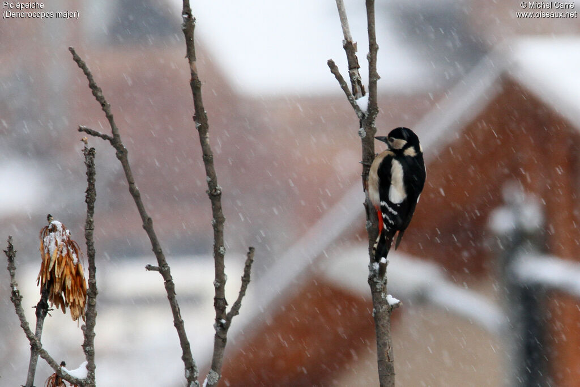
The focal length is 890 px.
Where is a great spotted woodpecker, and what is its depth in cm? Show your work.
Position in the image: (395, 188)
Endpoints: (382, 275), (405, 127)
Span in the image = √((405 - 382)² + (275 - 127)²) = 150 px
Real span ≈ 21.0 cm
Distance from the camera = focal length × real span / span in the image = 890 × 21.0 / 150 = 124.6 cm
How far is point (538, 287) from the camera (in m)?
1.020
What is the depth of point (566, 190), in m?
1.018
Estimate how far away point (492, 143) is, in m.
1.029
